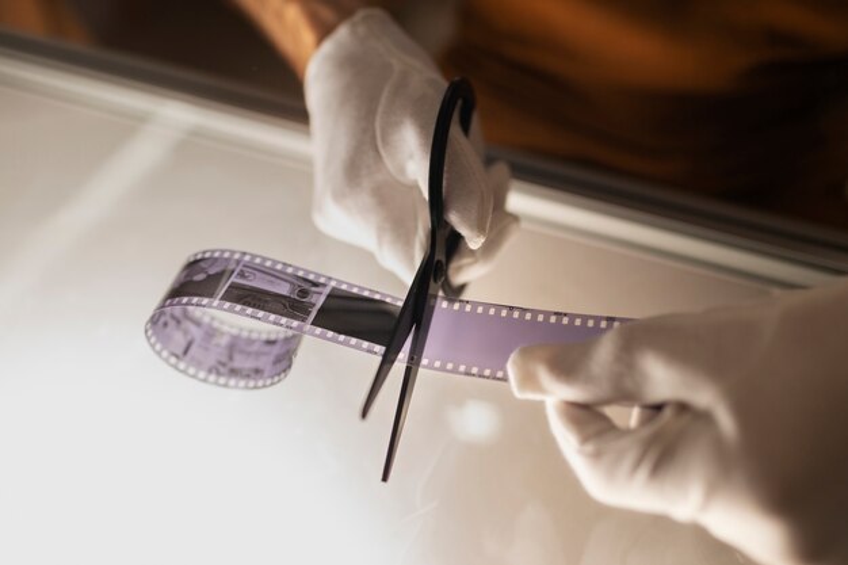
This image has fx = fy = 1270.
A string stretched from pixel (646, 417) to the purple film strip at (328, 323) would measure 15.0 centimeters.
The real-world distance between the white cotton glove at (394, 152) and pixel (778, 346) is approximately 19.2 centimeters.
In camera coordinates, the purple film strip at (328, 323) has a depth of 53.9 centimeters.
